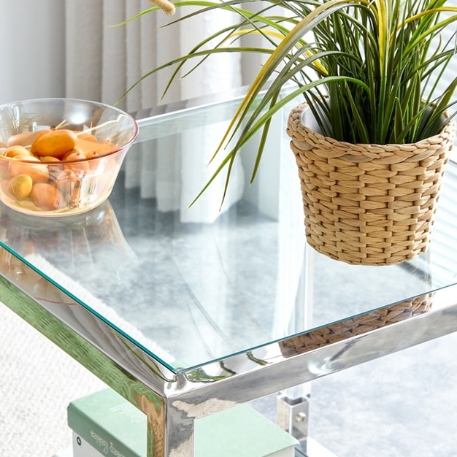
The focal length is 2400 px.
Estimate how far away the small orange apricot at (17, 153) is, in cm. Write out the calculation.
Edges: (3, 154), (35, 158)
Actual size ~ 3.4 cm
Apparent size = sqrt((35 - 3)**2 + (158 - 154)**2) = 32 px
Distance = focal length * actual size / apparent size = 2400 * 3.4 / 32 = 255.0 cm
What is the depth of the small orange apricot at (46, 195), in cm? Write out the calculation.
Edges: (30, 197), (61, 197)
Actual size ~ 3.4 cm
Apparent size = 61 - 30 = 31 px
Distance = focal length * actual size / apparent size = 2400 * 3.4 / 31 = 263.2 cm
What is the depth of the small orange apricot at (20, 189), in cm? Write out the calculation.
Edges: (21, 174), (21, 200)
Actual size ~ 2.8 cm
Apparent size = 200 - 174 = 26 px
Distance = focal length * actual size / apparent size = 2400 * 2.8 / 26 = 258.5 cm
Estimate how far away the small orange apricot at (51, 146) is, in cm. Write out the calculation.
Edges: (31, 144), (75, 144)
Actual size ~ 4.7 cm
Apparent size = 75 - 31 = 44 px
Distance = focal length * actual size / apparent size = 2400 * 4.7 / 44 = 256.4 cm
